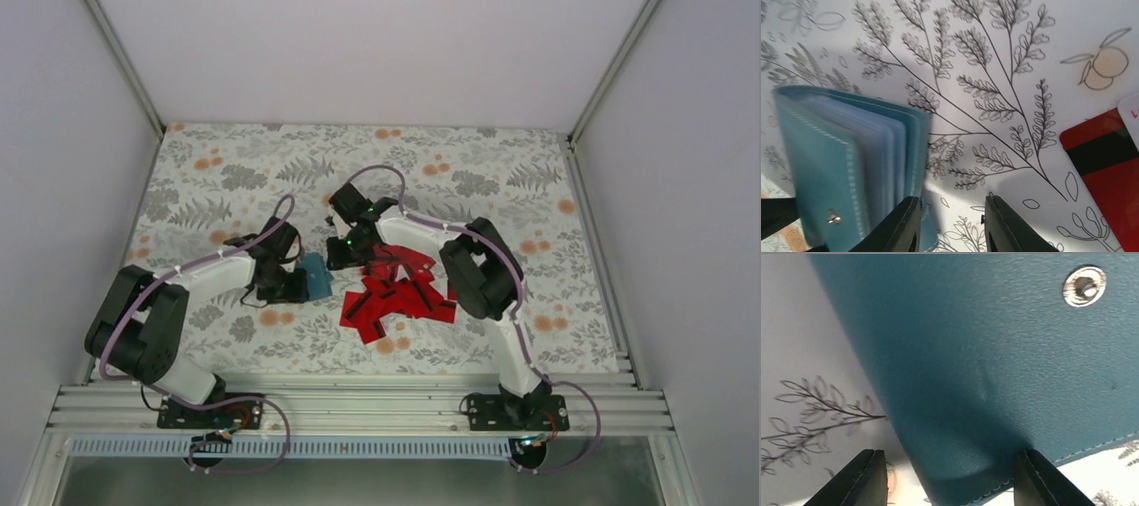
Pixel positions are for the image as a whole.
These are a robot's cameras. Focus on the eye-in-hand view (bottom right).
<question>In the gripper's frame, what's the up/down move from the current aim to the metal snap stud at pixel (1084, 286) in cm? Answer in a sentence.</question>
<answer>It's 4.8 centimeters up.</answer>
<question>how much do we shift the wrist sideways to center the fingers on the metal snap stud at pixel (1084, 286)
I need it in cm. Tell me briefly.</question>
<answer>Estimate: 2.8 centimeters right.</answer>
